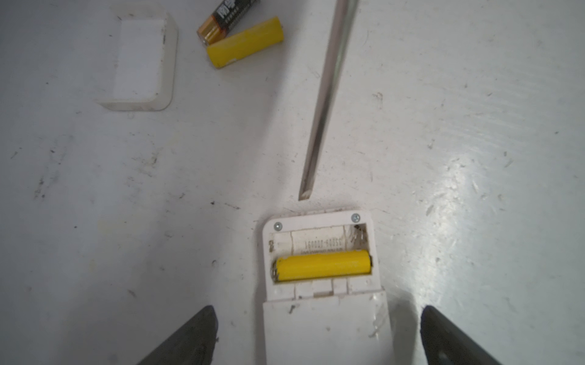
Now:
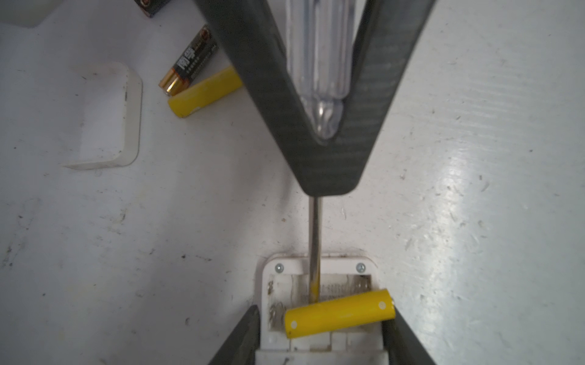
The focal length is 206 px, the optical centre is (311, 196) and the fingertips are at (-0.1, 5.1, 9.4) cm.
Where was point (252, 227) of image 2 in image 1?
[281, 181]
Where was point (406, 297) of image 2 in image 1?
[423, 258]
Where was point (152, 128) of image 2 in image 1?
[187, 76]
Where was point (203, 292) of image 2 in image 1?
[230, 238]
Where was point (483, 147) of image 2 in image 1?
[510, 125]
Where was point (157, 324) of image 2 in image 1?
[184, 263]
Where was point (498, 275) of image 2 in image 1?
[512, 246]
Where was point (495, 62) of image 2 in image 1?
[532, 43]
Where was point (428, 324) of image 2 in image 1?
[441, 284]
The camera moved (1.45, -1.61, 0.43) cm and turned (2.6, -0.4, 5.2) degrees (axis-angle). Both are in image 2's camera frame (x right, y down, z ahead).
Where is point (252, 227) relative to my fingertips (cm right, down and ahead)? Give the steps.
Match in image 1: (281, 181)
Lens distortion: small, but non-square pixels can throw off triangulation
Depth by eye ≈ 10.6 cm
Right of the camera = (x - centre x) · depth / focal length = (252 - 311) · 10.6 / 206 = -3.0 cm
Down from the camera = (y - centre y) · depth / focal length = (227 - 196) · 10.6 / 206 = 1.6 cm
Offset = (right, down, depth) - fingertips = (-3.0, 1.6, 10.6) - (-0.1, 5.1, 9.4) = (-2.9, -3.5, 1.2) cm
Between the fingers? no
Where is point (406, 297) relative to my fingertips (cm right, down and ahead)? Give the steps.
Match in image 1: (423, 258)
Lens distortion: small
Corrected for the turn = (423, 258) rotated by (-2.6, 0.4, -5.2) degrees = (432, 258)
Disparity in y = 258 - 297 = -39 px
Pixels from centre = 258 - 196 = 62 px
Depth = (focal length · move down - pixels from centre · move ahead) / disparity = (206 · (-1.61) - 62 · 0.43) / (-39) = (-331.66 - 26.66) / (-39) = -358.32 / (-39) = 9.2 cm
Right of the camera ≈ 4.2 cm
Down from the camera ≈ 4.2 cm
Offset = (right, down, depth) - fingertips = (4.2, 4.2, 9.2) - (-0.1, 5.1, 9.4) = (4.3, -0.9, -0.2) cm
Between the fingers? maybe
